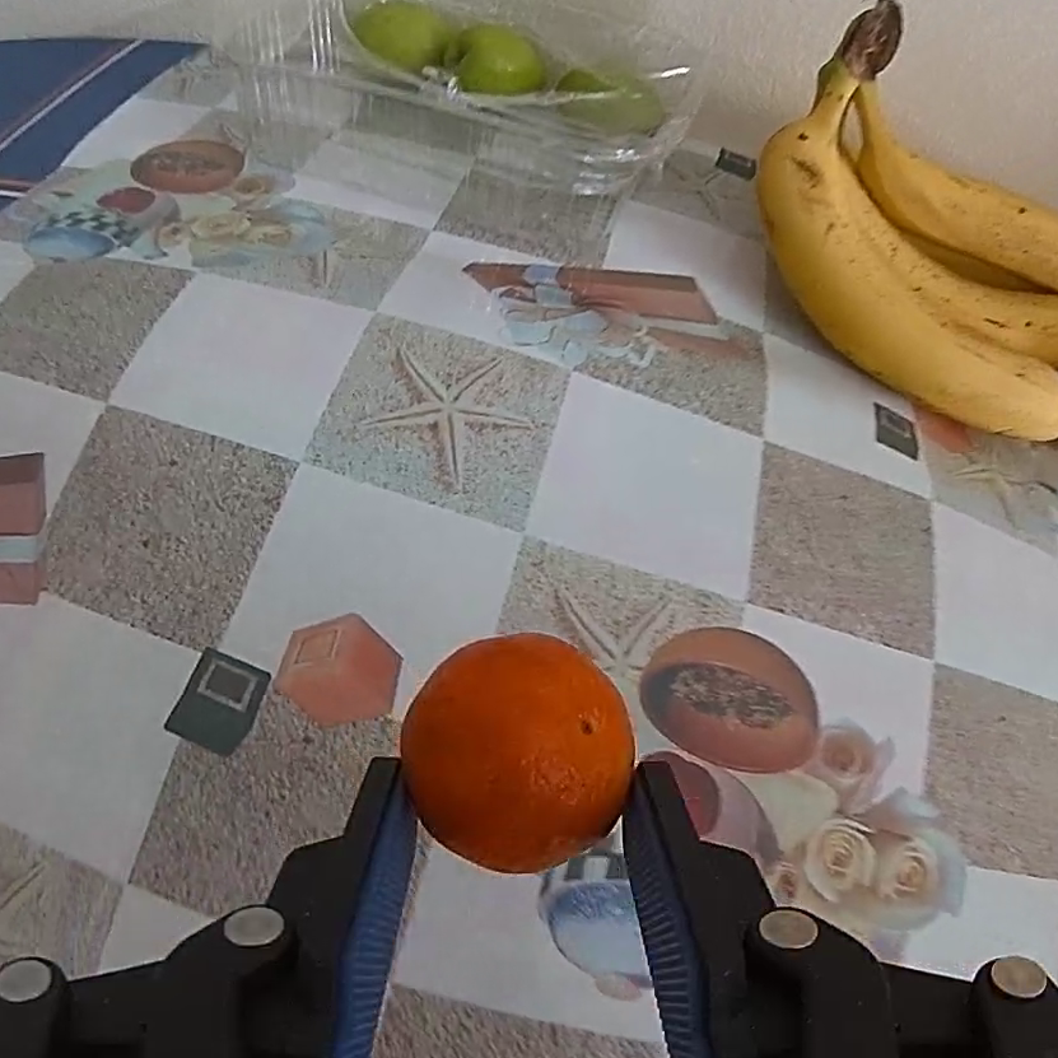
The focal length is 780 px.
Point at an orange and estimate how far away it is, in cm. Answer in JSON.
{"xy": [513, 742], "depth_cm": 10.5}
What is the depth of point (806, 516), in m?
0.24
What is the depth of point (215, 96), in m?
0.31
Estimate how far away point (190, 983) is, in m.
0.06
